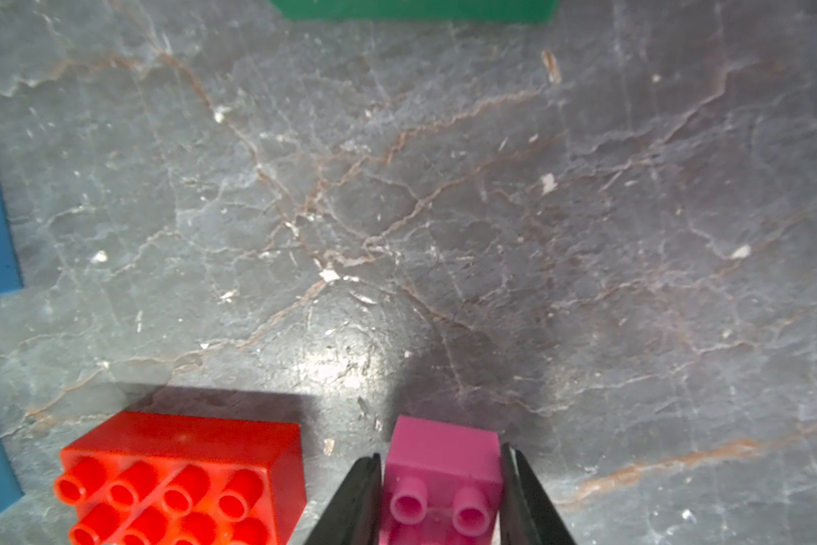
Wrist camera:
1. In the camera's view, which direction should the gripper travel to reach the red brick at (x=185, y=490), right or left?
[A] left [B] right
A
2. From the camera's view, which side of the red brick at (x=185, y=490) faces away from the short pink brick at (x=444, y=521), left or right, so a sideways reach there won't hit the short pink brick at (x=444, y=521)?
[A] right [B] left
B
